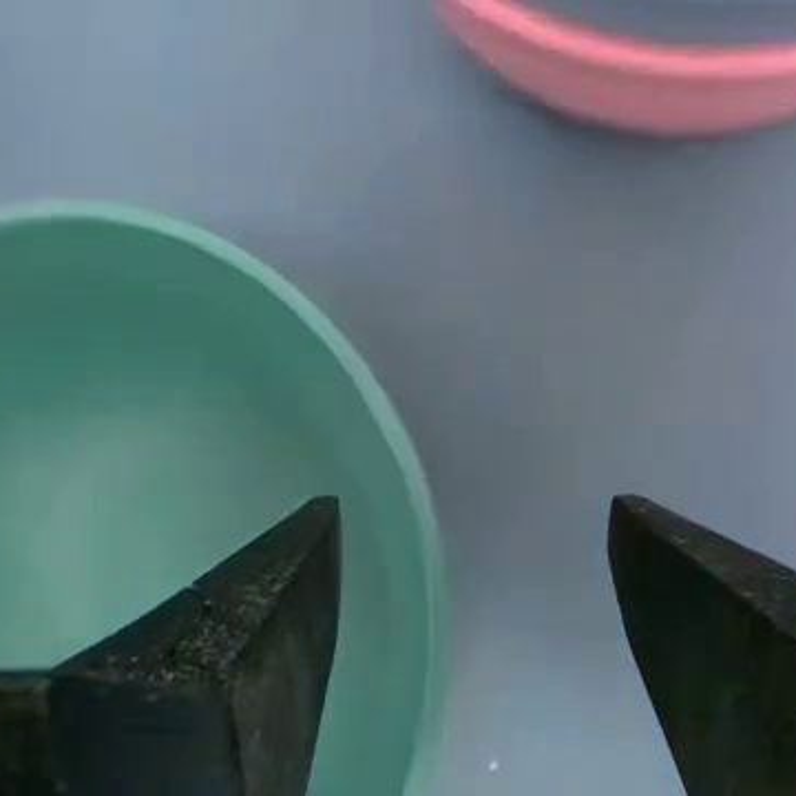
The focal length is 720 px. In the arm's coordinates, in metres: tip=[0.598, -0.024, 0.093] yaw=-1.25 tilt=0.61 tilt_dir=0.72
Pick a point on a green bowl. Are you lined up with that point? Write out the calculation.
Green bowl: pixel (29, 463)
Where the gripper would land, going straight down: (523, 537)
Gap right in the image ≈ -0.116 m
Gap up in the image ≈ 0.018 m
Image right, in the arm's axes = (cos(yaw), sin(yaw)) = (cos(-1.25), sin(-1.25)) = (0.315, -0.949)
Image up, in the arm's axes = (-sin(yaw), cos(yaw)) = (0.949, 0.315)
Move = gap right * image right + gap up * image up = -0.116 * (0.315, -0.949) + 0.018 * (0.949, 0.315) = (-0.019, 0.116) m
Goal = tip + move = (0.598, -0.024) + (-0.019, 0.116) = (0.579, 0.092) m
Length of the move = sqrt((-0.019)^2 + 0.116^2) = 0.118 m
Lined up (within 0.02 m)? 0.118 >= 0.02, so no
